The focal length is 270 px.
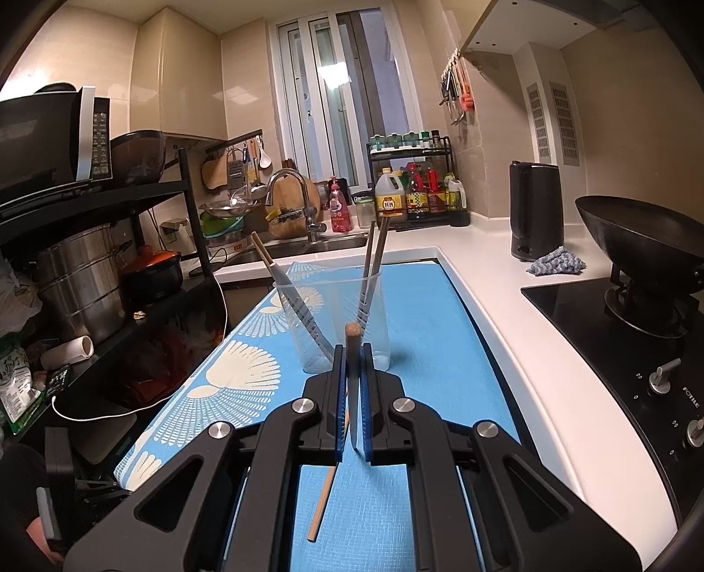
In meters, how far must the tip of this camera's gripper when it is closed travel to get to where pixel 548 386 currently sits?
0.24

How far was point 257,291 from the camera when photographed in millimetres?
949

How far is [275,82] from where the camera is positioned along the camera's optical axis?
3.824 ft

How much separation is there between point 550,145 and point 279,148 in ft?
4.18

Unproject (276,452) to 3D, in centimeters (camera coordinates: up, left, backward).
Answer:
(-4.2, 1.9, -5.8)

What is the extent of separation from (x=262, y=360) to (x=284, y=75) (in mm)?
1608

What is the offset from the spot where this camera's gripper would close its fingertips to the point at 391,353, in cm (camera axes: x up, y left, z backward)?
(-7.0, -6.4, -29.9)

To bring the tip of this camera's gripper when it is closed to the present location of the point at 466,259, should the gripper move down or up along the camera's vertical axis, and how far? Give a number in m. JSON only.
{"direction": "up", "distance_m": 0.110}

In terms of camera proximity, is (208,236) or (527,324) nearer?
(527,324)

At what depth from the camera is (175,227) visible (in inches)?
40.74

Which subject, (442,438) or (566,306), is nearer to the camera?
(442,438)

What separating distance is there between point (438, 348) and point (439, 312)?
0.13 m

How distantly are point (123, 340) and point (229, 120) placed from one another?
133.0 cm

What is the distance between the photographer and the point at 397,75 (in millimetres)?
1135

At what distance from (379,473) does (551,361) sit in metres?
0.24

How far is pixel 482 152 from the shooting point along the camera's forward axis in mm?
771

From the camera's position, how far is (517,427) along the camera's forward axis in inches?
9.42

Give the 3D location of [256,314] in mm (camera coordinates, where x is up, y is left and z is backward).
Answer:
(-63, 224, -610)

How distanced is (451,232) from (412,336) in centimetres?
64.5

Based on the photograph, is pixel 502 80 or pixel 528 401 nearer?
pixel 528 401

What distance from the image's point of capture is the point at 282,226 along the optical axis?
4.418 feet

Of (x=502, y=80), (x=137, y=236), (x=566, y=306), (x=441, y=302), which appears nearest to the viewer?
(x=566, y=306)

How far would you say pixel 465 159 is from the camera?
967 millimetres

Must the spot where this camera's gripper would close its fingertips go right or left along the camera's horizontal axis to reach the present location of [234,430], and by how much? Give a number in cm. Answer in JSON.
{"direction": "left", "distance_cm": 3.5}

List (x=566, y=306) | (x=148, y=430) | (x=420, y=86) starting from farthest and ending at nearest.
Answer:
(x=420, y=86)
(x=566, y=306)
(x=148, y=430)

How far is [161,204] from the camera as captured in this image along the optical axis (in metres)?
1.02

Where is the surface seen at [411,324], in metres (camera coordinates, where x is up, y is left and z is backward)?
(-0.068, -0.114, -0.504)
